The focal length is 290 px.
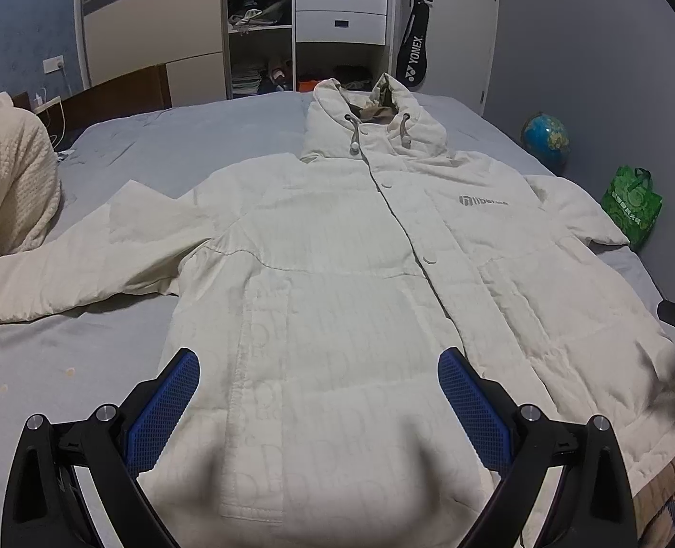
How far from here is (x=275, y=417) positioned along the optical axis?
158mm

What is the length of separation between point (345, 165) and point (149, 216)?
281 millimetres

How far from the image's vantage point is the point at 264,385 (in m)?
0.174

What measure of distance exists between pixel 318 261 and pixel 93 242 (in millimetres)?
297

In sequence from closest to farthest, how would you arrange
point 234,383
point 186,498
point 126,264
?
point 186,498 < point 234,383 < point 126,264

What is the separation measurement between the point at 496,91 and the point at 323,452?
8.454 feet

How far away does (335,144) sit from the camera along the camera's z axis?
0.437 m

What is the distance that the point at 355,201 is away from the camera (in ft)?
1.189

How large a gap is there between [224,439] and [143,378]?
10.9cm

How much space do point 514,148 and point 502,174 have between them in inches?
13.46

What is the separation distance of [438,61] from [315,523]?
7.791 feet

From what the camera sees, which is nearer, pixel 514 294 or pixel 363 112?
pixel 514 294

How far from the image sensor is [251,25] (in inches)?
43.36

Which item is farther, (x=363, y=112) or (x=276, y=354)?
(x=363, y=112)

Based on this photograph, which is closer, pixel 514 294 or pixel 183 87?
pixel 514 294

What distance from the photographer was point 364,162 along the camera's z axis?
0.422 meters

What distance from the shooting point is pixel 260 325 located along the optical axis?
0.684 feet

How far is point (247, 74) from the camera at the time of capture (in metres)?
1.467

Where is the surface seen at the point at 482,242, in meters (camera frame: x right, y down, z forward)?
(0.170, -0.036, 0.314)

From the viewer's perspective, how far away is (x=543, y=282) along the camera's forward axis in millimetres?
263

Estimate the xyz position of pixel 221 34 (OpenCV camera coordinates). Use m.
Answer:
(-0.562, -1.212, 1.020)

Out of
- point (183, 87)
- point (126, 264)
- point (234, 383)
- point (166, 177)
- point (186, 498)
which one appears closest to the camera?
point (186, 498)

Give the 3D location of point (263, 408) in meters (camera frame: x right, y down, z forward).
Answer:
(-0.044, 0.082, 0.162)
